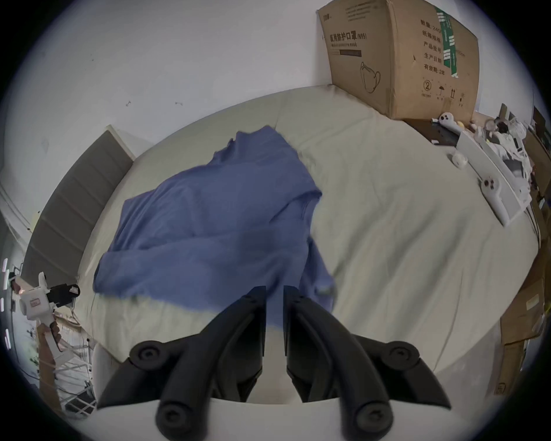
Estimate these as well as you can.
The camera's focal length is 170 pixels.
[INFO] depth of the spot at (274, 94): 74 centimetres
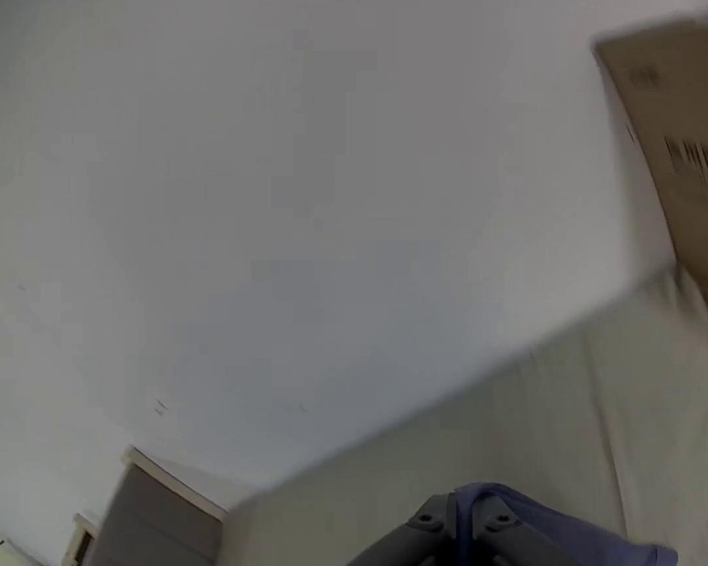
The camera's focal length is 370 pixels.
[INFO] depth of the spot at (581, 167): 56 centimetres
